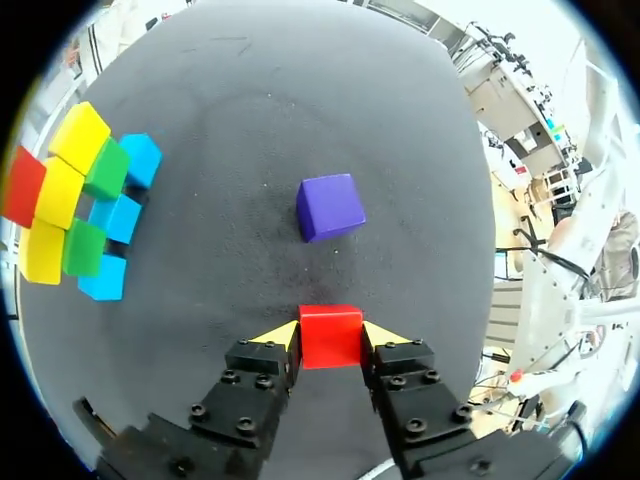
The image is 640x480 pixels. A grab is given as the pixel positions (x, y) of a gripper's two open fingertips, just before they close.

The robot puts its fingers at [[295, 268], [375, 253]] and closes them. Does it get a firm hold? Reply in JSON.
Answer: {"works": false, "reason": "slips"}

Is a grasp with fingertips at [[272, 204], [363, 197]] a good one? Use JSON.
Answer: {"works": true}

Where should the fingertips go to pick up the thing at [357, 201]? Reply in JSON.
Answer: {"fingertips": [[318, 172], [341, 258]]}

